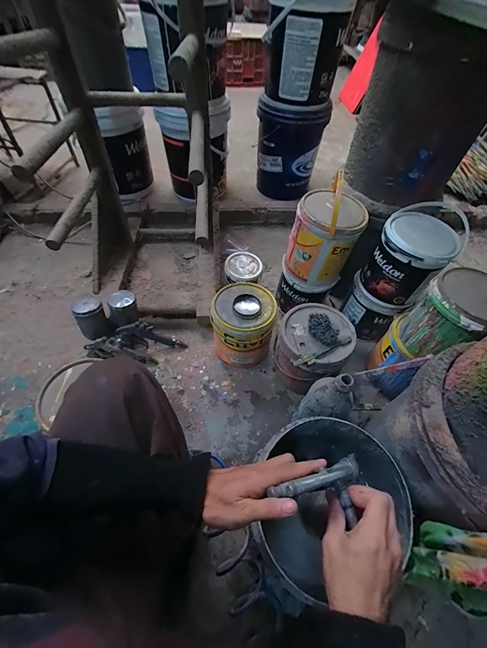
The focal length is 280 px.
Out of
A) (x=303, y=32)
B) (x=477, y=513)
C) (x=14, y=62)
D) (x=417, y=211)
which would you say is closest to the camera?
(x=477, y=513)

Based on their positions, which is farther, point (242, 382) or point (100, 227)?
point (100, 227)

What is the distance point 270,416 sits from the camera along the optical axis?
0.810 meters

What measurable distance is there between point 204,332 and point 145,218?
2.247ft

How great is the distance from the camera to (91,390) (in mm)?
406

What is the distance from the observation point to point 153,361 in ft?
2.888

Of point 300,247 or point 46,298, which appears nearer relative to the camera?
point 300,247

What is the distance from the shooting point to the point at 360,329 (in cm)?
92.8

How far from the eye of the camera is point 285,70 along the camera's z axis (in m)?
1.062

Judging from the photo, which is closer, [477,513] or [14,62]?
[477,513]

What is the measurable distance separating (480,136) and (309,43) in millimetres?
1387

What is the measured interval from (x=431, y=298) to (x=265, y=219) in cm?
91.7

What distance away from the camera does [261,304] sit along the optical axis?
0.786 metres

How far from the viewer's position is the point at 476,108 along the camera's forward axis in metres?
0.596

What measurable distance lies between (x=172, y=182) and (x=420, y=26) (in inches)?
49.61

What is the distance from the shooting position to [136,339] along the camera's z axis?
3.010 feet

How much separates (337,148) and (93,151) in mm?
1599

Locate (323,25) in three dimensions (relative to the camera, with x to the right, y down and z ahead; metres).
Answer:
(0.263, -0.986, 0.936)

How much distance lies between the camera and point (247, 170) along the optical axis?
1603 mm

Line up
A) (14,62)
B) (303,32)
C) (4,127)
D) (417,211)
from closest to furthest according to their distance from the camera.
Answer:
(417,211) < (303,32) < (14,62) < (4,127)

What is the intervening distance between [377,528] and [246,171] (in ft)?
5.564

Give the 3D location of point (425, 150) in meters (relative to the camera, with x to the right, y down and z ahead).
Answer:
(0.423, -0.403, 0.658)

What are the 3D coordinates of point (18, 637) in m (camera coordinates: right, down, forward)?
(-0.165, 0.229, 0.207)
